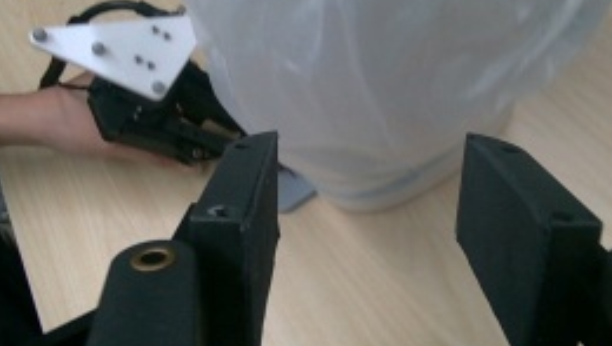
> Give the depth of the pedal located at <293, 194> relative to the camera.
The pedal located at <293, 194> sits about 372 millimeters away.
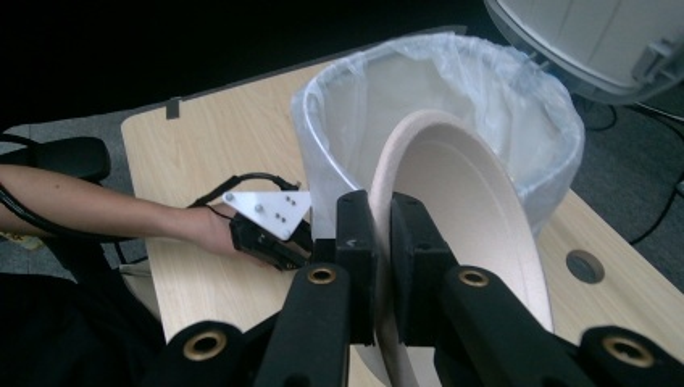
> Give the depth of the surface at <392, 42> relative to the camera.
The surface at <392, 42> sits about 323 millimeters away.
